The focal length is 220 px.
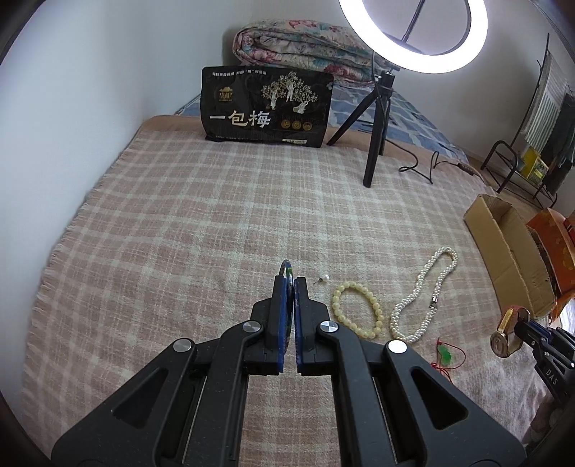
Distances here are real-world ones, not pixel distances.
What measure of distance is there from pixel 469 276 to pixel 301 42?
106.1 centimetres

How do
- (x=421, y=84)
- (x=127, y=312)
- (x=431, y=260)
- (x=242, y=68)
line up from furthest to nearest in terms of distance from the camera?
(x=421, y=84)
(x=242, y=68)
(x=431, y=260)
(x=127, y=312)

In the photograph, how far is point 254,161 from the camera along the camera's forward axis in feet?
1.179

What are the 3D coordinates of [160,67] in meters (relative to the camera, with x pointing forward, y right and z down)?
(0.381, -0.322, -0.400)

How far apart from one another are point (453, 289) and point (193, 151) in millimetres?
477

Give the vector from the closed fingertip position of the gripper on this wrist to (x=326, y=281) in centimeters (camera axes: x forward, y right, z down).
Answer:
(10.2, 4.2, 2.5)

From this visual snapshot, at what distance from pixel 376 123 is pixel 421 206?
165 millimetres

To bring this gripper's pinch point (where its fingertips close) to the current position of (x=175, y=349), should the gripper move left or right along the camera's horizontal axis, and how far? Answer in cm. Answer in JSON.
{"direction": "left", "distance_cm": 3.6}

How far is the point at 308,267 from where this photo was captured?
24.4 centimetres

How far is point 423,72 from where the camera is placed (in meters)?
0.242

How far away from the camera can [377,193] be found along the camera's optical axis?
346 millimetres

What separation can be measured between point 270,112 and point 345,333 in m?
0.382

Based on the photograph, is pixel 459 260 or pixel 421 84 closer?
pixel 459 260

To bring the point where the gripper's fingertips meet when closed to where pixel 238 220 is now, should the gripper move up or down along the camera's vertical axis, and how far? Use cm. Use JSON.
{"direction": "up", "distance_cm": 4.3}

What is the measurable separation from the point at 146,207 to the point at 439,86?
1937mm

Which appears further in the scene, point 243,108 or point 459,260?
point 243,108

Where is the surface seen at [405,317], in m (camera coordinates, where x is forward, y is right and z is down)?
(0.210, 0.132, 0.103)

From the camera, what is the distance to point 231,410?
0.037 m

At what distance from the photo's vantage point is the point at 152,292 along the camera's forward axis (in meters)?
0.193

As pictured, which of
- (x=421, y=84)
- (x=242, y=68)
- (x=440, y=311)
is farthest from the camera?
(x=421, y=84)

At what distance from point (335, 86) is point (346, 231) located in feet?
2.918

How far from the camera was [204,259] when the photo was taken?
0.230 meters

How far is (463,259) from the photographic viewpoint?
273mm

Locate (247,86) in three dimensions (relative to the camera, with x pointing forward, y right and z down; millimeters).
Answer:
(329, -71, -245)

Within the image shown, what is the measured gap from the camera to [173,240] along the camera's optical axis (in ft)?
0.781

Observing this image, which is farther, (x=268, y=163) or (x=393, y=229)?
(x=268, y=163)

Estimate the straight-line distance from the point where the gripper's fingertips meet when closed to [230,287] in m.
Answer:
0.105
